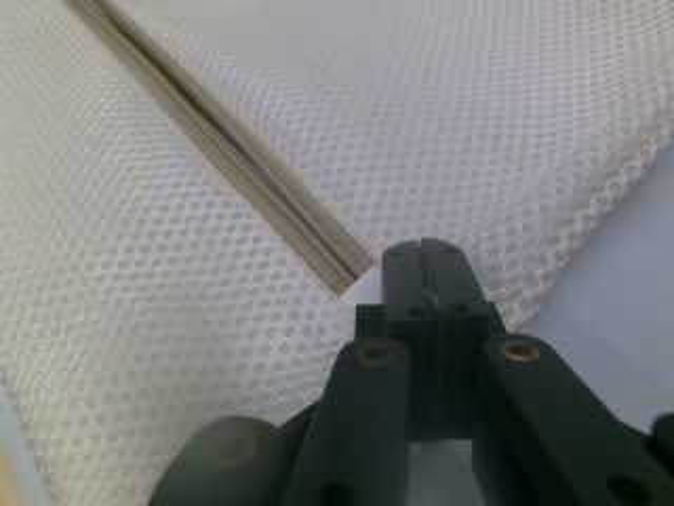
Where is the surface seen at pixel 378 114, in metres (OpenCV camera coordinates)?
(0.014, -0.045, 0.147)

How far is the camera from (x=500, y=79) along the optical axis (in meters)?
0.152

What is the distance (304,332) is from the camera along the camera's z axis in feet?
0.324

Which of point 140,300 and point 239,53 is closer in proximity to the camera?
point 140,300

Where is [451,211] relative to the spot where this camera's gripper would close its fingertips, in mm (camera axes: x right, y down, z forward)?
(10, -19, 2)

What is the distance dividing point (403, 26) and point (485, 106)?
0.070 metres

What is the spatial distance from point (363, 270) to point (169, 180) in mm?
65

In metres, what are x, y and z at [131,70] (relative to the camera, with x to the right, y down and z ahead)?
(-0.079, -0.071, 0.185)

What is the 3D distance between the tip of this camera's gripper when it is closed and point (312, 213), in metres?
0.032

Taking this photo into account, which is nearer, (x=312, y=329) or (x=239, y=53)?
(x=312, y=329)

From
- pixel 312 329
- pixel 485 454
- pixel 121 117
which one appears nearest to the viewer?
pixel 485 454

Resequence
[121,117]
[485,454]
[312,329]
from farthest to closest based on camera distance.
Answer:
1. [121,117]
2. [312,329]
3. [485,454]

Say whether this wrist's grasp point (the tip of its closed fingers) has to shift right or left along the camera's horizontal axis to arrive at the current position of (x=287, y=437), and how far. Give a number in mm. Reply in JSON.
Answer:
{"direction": "left", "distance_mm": 26}

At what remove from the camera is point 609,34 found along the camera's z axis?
15.4 centimetres

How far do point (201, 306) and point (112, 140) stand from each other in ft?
0.274

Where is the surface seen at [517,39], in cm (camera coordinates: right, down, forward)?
(6.6, -7.9, 16.2)

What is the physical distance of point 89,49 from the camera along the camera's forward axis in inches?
7.72

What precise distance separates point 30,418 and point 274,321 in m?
0.054

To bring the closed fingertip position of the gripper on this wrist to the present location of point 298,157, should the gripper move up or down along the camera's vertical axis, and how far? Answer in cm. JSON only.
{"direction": "up", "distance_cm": 3.6}

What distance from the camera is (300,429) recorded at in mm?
65

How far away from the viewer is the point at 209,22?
0.198 meters

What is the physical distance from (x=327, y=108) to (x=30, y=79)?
12.7cm

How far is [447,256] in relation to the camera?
93mm

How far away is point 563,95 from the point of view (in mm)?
137

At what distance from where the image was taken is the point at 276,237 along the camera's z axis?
0.113 metres

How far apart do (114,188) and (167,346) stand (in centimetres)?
6.1

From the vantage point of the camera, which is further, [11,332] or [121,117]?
[121,117]
